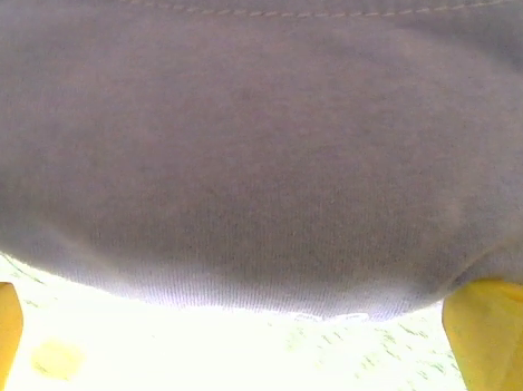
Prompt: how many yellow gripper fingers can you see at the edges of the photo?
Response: there are two of them.

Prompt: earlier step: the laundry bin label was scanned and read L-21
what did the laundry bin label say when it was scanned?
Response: the label read L-21.

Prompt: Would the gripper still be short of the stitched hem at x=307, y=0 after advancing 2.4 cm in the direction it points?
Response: Yep.

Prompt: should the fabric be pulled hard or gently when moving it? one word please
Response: gently

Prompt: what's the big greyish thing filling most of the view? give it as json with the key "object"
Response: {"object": "fabric"}

